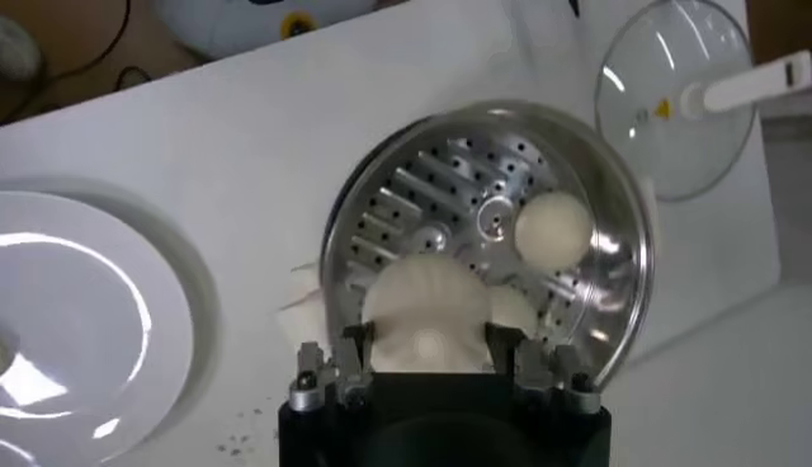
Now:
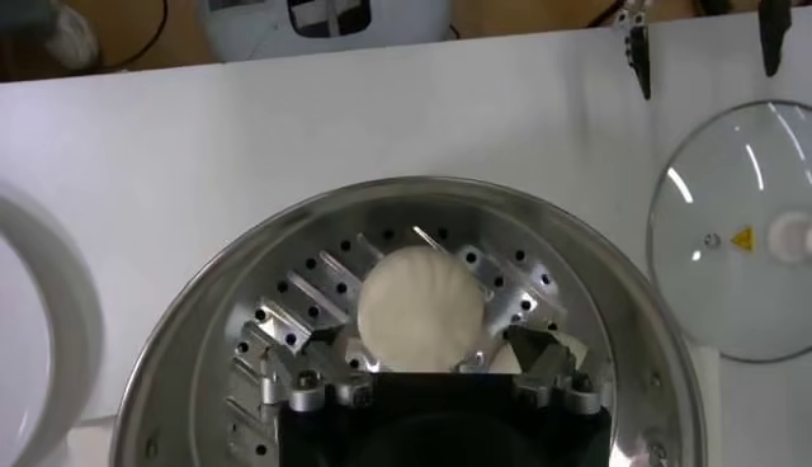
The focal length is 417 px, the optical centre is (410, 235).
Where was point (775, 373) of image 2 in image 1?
[698, 204]
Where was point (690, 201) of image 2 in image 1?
[623, 89]
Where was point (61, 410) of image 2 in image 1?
[202, 346]
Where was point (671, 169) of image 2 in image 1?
[605, 67]
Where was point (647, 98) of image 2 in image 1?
[577, 16]
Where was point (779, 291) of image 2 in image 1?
[693, 143]
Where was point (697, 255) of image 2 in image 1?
[632, 132]
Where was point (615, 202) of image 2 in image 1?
[570, 101]
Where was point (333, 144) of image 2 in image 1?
[353, 99]
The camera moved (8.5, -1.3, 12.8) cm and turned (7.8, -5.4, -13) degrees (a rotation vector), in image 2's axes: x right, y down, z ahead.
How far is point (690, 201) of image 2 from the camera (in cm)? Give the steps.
Same point in image 1: (623, 89)
Lens distortion: small
Without the rotation = (623, 89) rotated by (-7.8, 5.4, 13) degrees = (690, 200)
Disparity in y = 200 − 201 = -1 px, too small to triangulate
Depth by eye ≈ 45.6 cm
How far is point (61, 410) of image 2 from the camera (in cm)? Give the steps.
Same point in image 1: (202, 346)
Lens distortion: small
Without the rotation = (202, 346) rotated by (-7.8, 5.4, 13) degrees = (217, 356)
Disparity in x = 217 − 61 = 156 px
Pixels from centre = 217 − 410 = -193 px
Depth = (focal length × move right − pixels from centre × move ahead) / disparity = (417 × 8.5 − (-193) × 12.8) / 156 = (3544.5 − (-2470.4)) / 156 = 6014.9 / 156 = 38.6 cm
